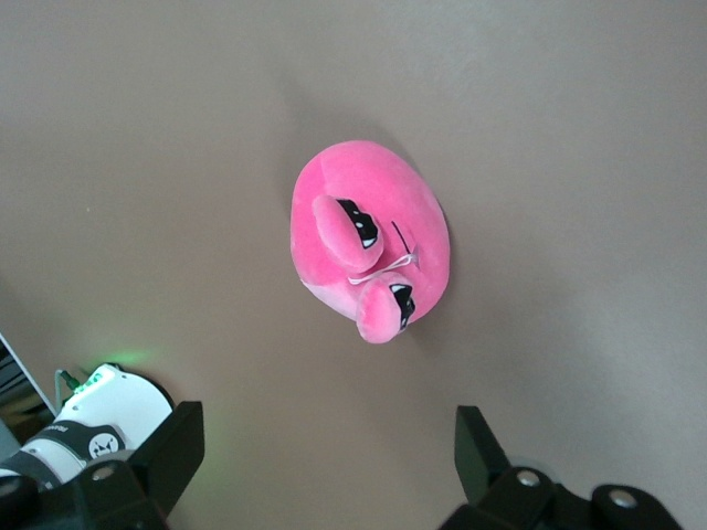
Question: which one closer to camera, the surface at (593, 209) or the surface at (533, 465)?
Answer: the surface at (593, 209)

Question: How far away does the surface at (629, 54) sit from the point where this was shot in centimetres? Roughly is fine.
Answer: approximately 37 cm

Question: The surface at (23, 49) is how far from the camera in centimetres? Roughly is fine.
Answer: approximately 54 cm

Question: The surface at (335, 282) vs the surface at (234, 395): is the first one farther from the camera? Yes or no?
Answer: no

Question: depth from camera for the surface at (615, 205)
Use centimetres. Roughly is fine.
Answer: approximately 40 cm

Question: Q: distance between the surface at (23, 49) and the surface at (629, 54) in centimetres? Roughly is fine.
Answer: approximately 68 cm

